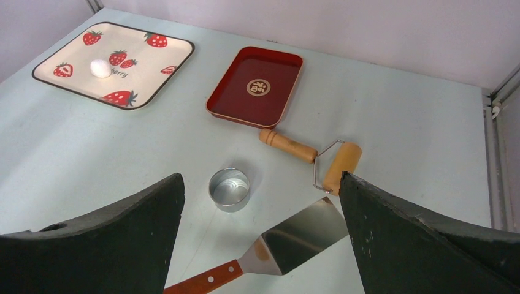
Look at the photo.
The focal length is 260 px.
To drag the wooden roller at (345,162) toward the centre of the photo, which way should it be pulled, left or right? Left.
With a horizontal ruler's zero at the left edge of the photo, which has the smaller reading, the dough or the wooden roller? The dough.
